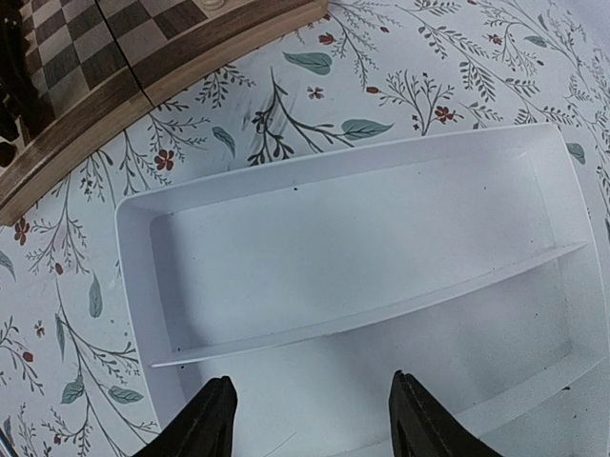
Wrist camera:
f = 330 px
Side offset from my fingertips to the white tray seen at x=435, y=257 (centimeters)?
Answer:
right 7.3
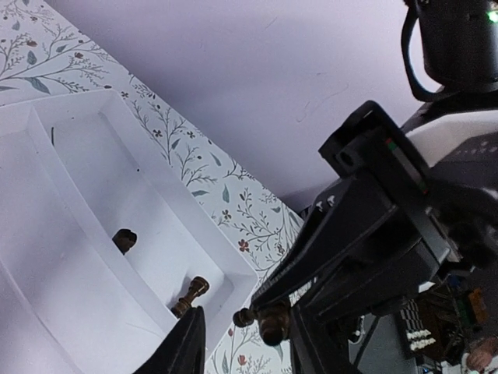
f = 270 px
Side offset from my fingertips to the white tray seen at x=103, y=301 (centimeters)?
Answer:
left 11.3
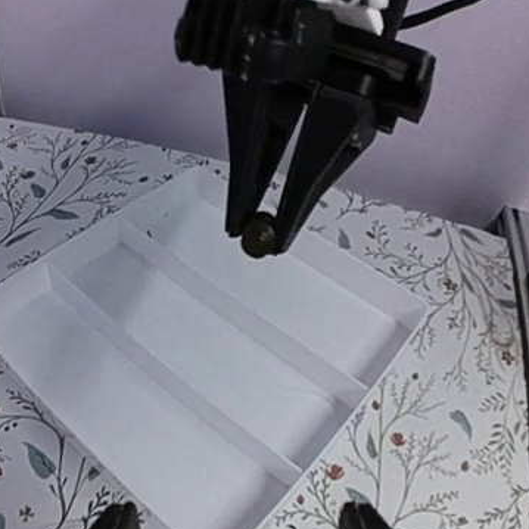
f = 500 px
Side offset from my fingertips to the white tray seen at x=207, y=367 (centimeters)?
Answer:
left 2.4
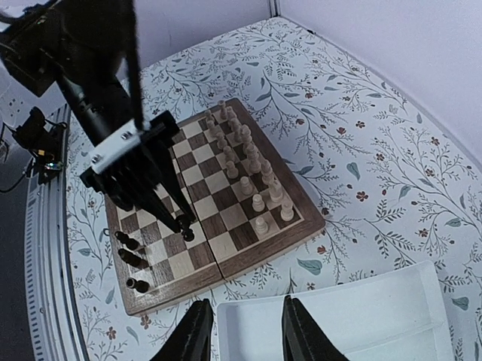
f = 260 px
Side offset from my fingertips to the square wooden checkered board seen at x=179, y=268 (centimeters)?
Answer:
left 8.0
